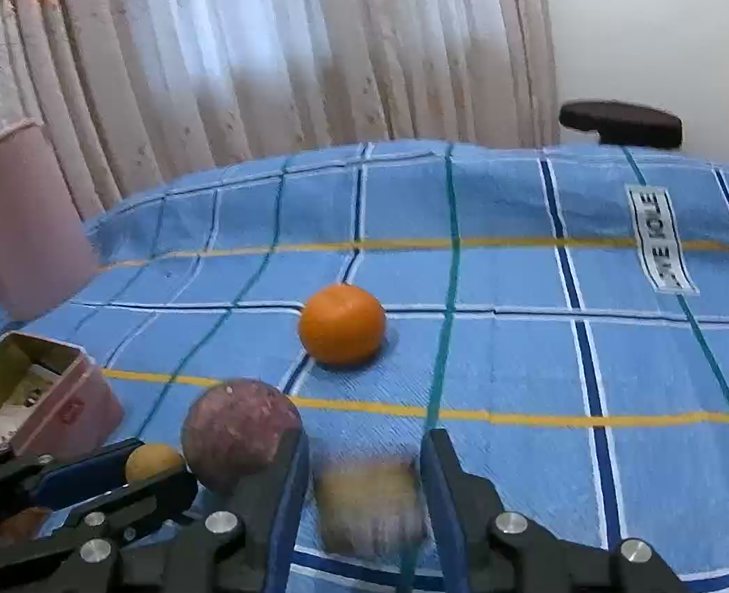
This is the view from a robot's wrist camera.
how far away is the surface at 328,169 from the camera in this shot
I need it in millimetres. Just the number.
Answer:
365
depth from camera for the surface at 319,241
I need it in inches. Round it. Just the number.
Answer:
14
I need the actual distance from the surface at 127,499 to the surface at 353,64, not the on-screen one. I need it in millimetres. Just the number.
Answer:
1398
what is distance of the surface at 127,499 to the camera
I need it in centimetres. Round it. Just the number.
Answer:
11
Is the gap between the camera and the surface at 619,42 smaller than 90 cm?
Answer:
no
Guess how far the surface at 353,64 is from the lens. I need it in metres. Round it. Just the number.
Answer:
1.24
